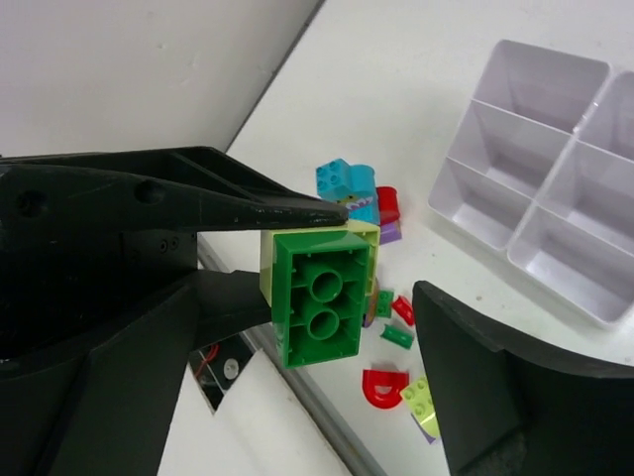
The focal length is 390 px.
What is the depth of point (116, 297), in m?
0.156
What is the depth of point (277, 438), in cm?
50.0
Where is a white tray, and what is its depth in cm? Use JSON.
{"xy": [507, 154], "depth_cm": 40.9}
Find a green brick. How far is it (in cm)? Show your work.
Location: (320, 267)
Edges: (320, 230), (320, 361)
Apparent size = 361 - 230 = 131 px
Actual size: about 5.1 cm
Depth = focal length * actual size / apparent size = 390 * 5.1 / 131 = 15.2 cm
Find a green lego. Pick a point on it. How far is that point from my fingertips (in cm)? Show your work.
Where the fingertips would meet: at (305, 291), depth: about 14.9 cm
Green lego: at (386, 297), depth: about 45.8 cm
Forward = object depth - fingertip depth = 45.8 - 14.9 = 30.9 cm
Right of the fingertips: about 8.5 cm
Down from the fingertips: about 4.6 cm
Total distance = sqrt(forward^2 + right^2 + down^2) = sqrt(30.9^2 + 8.5^2 + 4.6^2) = 32.4 cm
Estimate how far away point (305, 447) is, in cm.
47.4
